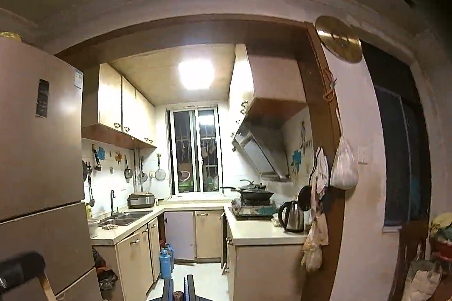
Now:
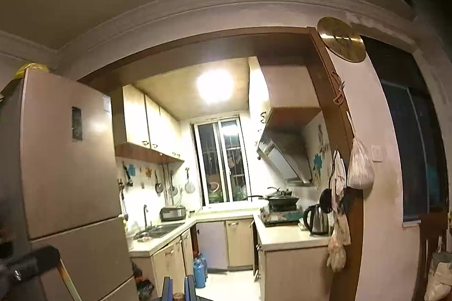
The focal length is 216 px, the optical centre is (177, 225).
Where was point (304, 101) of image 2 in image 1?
[290, 94]
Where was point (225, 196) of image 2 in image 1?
[195, 186]
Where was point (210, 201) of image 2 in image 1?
[180, 190]
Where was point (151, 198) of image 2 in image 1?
[119, 184]
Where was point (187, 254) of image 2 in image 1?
[153, 243]
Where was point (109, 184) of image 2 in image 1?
[73, 167]
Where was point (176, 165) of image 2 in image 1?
[148, 151]
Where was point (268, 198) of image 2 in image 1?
[240, 190]
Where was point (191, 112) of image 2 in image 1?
[168, 98]
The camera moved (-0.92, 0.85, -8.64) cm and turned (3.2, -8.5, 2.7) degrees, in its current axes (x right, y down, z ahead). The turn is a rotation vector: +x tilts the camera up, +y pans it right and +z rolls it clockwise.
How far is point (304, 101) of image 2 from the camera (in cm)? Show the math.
Same point in image 1: (290, 94)
Lens distortion: too large to triangulate
Depth by eye ≈ 105.2 cm
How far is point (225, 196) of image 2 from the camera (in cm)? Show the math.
Same point in image 1: (195, 186)
Lens distortion: small
Corrected for the turn = (195, 186) rotated by (-3.2, 8.5, -2.7) degrees = (226, 196)
Parallax in x = 226 - 225 = 1 px, too small to triangulate
Depth by eye ≈ 332.7 cm
